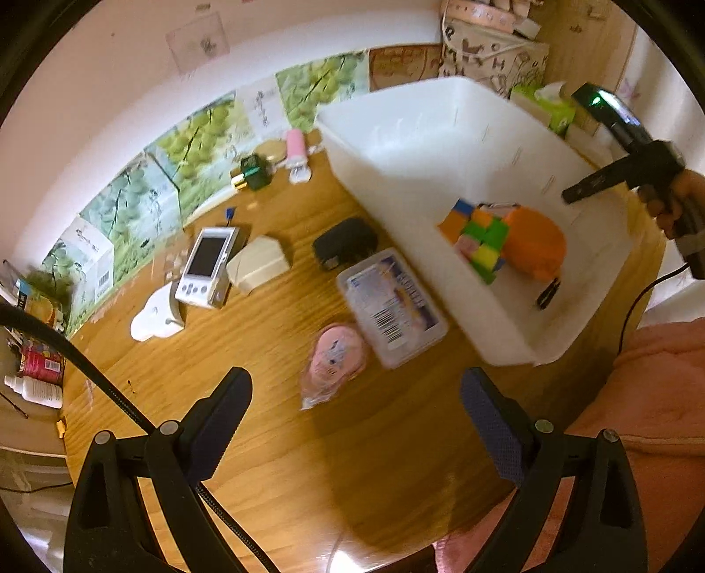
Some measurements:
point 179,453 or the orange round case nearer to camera point 179,453
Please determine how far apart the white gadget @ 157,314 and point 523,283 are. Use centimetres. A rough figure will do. 39 cm
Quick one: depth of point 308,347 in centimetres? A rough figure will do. 24 cm
